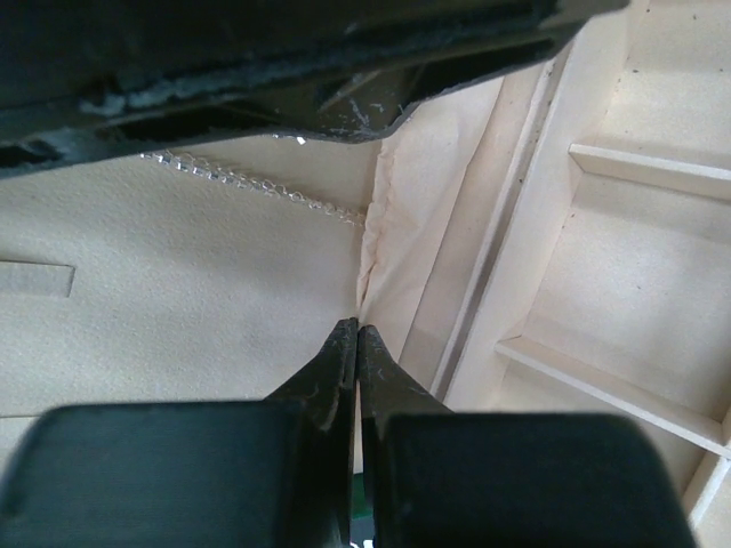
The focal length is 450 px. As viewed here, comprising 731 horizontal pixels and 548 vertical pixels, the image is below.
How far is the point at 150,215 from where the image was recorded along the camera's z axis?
121 millimetres

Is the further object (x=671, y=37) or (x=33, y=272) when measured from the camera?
(x=671, y=37)

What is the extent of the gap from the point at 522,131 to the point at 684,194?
72 mm

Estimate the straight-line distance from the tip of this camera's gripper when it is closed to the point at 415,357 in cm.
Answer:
3.9

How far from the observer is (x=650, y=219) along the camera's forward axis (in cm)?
17.6

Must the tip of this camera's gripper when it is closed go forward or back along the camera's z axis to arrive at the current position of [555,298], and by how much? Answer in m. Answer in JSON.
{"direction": "forward", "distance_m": 0.049}

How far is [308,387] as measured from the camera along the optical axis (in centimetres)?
8.9

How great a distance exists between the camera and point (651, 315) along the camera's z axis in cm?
17.6

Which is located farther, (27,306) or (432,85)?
(27,306)

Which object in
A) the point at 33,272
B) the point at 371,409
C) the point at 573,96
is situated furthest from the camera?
the point at 573,96

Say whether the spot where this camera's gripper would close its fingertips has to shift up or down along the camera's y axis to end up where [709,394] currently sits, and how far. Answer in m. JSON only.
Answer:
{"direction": "down", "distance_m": 0.024}

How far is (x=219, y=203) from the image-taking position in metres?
0.131

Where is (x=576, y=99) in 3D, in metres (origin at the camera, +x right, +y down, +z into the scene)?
(0.076, -0.065, 0.161)

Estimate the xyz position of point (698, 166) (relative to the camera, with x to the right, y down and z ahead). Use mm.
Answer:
(116, -39, 155)

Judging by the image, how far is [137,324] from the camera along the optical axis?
0.131 meters

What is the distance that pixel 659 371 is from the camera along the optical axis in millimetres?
173

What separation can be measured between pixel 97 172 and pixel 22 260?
0.028m

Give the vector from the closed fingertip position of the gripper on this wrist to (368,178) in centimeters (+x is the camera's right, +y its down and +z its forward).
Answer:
(0.2, -5.4, 0.6)

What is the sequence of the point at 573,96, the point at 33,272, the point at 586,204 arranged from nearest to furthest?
the point at 33,272
the point at 573,96
the point at 586,204

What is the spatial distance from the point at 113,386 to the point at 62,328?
0.082ft

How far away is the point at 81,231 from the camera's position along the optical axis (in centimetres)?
11.4

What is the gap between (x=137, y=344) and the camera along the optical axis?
13.4 cm

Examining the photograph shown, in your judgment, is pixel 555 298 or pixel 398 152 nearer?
pixel 398 152

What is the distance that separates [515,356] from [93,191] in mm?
164

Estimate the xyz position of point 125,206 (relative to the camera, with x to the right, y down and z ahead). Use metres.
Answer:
(-0.064, -0.019, 0.117)

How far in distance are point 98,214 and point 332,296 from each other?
8.0 cm

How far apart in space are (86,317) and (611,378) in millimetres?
190
